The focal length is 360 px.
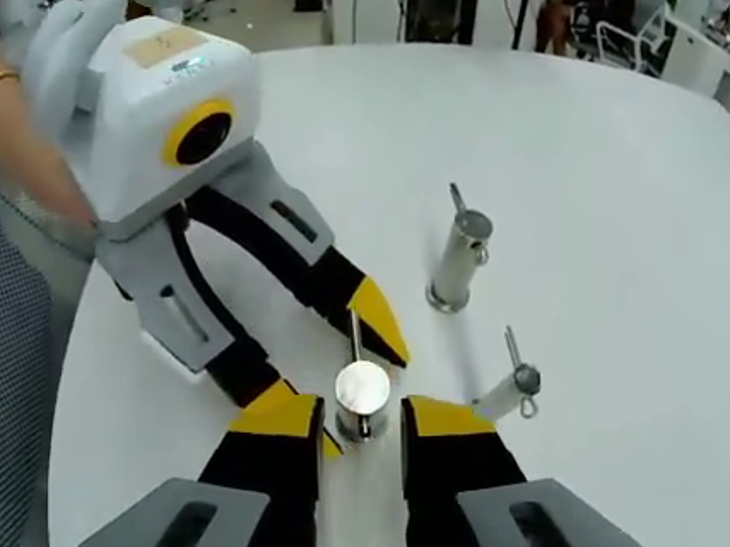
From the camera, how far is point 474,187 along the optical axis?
10.65 inches

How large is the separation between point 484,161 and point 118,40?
28.1 centimetres

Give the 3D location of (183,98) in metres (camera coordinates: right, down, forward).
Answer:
(-0.049, -0.047, 0.081)

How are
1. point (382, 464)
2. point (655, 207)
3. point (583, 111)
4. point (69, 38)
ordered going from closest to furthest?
point (69, 38) < point (382, 464) < point (655, 207) < point (583, 111)

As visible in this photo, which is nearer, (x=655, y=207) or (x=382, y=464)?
(x=382, y=464)

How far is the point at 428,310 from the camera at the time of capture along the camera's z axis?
21.0 cm

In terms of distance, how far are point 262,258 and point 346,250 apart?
3.08 inches

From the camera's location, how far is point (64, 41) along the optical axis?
0.06 meters

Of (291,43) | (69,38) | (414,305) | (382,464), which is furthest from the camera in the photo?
(291,43)

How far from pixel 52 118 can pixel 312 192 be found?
20.0cm

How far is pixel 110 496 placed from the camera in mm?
133

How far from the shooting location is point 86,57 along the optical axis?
6.9cm

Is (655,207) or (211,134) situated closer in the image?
(211,134)

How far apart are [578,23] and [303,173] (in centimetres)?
219.5

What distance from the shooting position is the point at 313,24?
98.70 inches

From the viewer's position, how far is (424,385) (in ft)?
0.60

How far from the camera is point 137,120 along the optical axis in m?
0.07

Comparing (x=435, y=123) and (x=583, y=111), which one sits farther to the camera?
(x=583, y=111)

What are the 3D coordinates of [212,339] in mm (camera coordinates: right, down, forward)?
(-57, 26, 126)

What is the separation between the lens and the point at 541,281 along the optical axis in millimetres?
221

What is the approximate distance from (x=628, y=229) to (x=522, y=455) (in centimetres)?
21.1

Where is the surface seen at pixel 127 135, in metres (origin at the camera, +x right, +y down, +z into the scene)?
(-0.063, -0.035, 0.076)

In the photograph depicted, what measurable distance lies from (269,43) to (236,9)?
1.44 metres
